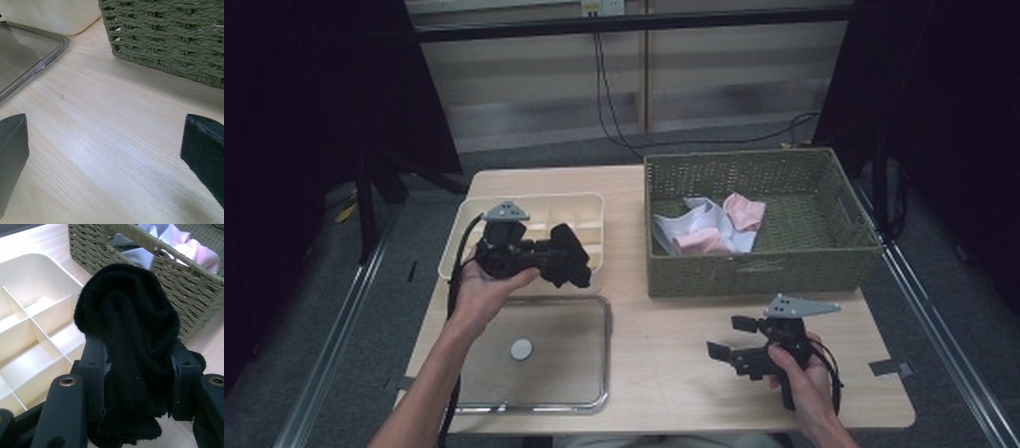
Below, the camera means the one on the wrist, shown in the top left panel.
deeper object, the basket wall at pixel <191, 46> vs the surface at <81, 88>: The surface at <81, 88>
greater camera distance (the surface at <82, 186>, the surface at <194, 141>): The surface at <82, 186>
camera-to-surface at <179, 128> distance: 158 mm
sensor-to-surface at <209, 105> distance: 164 mm
